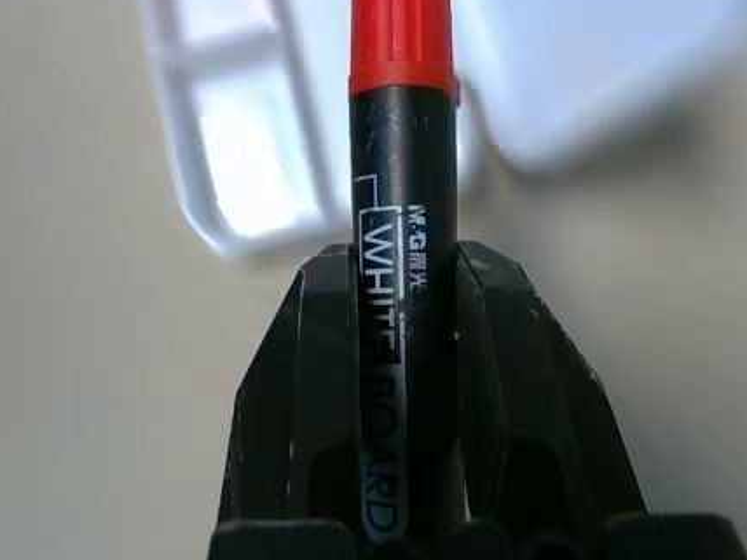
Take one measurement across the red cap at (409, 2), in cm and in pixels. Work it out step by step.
Actual size ≈ 1.7 cm
Edges: (353, 2), (449, 2)
Size in pixels = 449 - 353 = 96 px
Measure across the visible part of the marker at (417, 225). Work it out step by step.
Actual size ≈ 1.7 cm
Edges: (353, 226), (454, 225)
Size in pixels = √((454 - 353)² + (226 - 225)²) = 101 px
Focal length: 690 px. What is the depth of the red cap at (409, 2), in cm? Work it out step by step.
Distance from the camera = focal length × actual size / size in pixels = 690 × 1.7 / 96 = 12.2 cm
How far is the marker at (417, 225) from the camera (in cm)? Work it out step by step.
Distance from the camera = focal length × actual size / size in pixels = 690 × 1.7 / 101 = 11.6 cm
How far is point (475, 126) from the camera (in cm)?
20.2
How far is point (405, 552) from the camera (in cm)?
6.1
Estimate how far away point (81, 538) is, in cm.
19.4
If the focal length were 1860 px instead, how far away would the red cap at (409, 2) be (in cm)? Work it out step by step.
Distance from the camera = focal length × actual size / size in pixels = 1860 × 1.7 / 96 = 32.9 cm
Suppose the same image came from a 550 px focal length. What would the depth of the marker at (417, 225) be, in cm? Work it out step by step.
Distance from the camera = focal length × actual size / size in pixels = 550 × 1.7 / 101 = 9.3 cm
